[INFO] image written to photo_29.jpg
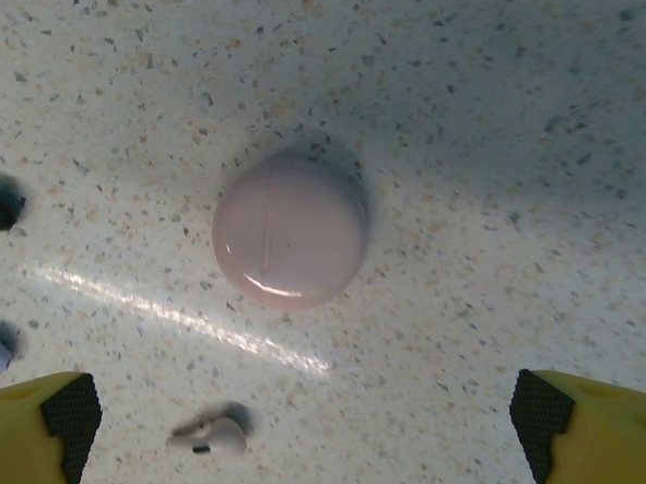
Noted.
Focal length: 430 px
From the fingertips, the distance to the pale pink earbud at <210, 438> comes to 3.4in.
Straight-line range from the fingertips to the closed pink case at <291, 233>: 2.2in.
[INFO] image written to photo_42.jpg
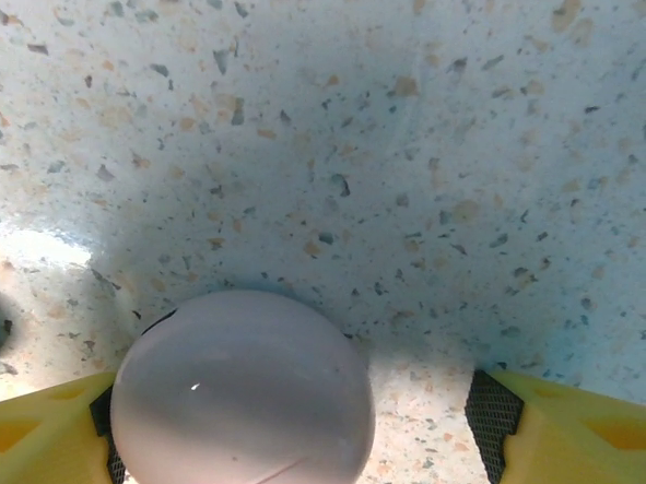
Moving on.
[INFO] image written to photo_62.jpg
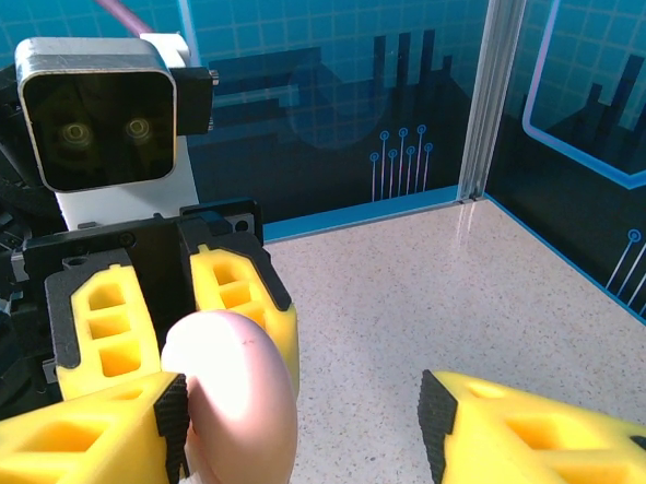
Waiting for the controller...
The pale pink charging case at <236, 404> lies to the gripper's left.
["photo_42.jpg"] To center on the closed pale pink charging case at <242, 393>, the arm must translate left.
